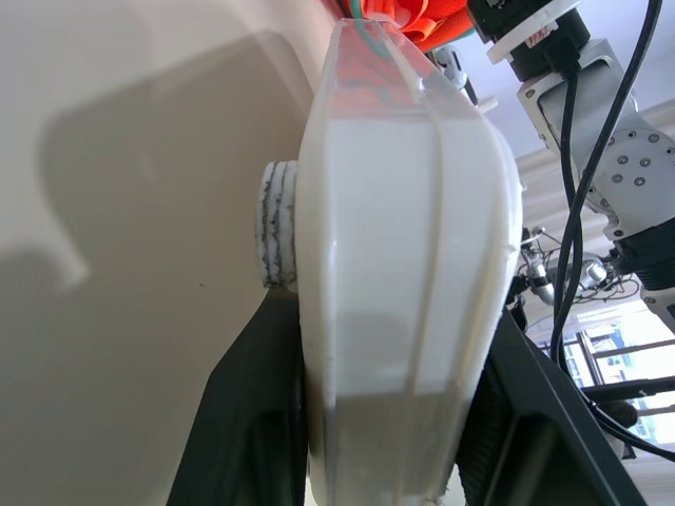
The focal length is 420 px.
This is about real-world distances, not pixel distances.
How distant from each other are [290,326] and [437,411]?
2.7 cm

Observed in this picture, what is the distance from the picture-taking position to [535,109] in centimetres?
29.2

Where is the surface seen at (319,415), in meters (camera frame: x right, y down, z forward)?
(-0.003, 0.025, 0.065)

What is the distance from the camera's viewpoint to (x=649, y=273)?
264 mm

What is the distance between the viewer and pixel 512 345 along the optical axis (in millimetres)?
67

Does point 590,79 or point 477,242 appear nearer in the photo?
point 477,242

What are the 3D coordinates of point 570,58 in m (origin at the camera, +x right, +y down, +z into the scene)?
(0.152, -0.129, 0.268)

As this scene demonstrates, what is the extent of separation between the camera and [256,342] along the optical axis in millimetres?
69

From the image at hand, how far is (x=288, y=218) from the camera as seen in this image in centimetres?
6.6

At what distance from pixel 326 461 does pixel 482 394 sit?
2.8 cm

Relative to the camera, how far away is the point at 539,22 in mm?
251

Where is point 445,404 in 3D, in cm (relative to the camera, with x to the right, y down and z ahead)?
(1.6, 2.2, 6.2)

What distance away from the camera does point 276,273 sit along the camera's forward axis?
0.218ft

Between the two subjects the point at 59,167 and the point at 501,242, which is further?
the point at 59,167

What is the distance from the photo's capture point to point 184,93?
0.14m

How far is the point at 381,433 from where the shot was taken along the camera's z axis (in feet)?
0.21

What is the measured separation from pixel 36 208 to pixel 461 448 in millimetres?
96

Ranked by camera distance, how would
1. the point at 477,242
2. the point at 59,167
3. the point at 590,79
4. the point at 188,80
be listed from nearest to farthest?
the point at 477,242 < the point at 59,167 < the point at 188,80 < the point at 590,79

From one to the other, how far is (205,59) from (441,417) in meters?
0.15

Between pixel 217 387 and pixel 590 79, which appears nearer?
pixel 217 387

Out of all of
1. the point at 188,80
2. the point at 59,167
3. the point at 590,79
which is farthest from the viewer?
the point at 590,79

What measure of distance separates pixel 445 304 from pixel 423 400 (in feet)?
0.05
